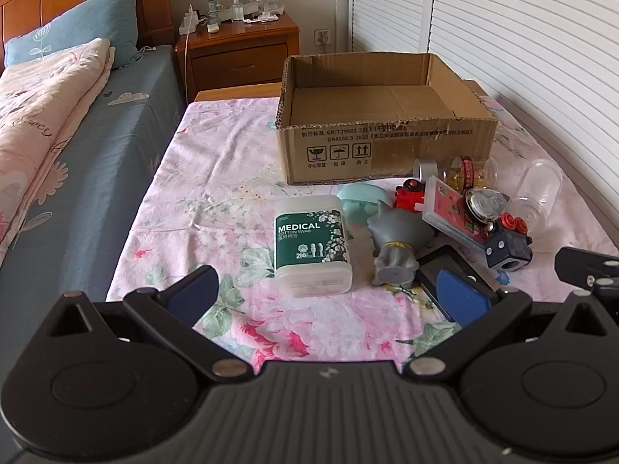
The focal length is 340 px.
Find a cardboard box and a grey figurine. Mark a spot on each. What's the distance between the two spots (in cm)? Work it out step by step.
Cardboard box: at (331, 131), depth ≈ 34.5 cm
Grey figurine: at (401, 231), depth ≈ 28.3 cm
Difference in the image plane ≈ 11.3 cm
Depth difference = 34.5 - 28.3 = 6.2 cm
Distance = √(difference in the image plane² + depth difference²) = √(11.3² + 6.2²) = 12.9 cm
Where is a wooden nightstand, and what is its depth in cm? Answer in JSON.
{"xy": [243, 54], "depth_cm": 118.5}
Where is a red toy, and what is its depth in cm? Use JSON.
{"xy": [408, 194], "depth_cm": 33.9}
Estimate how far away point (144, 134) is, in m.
0.730
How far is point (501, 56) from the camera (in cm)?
63.5
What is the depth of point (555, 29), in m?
0.466
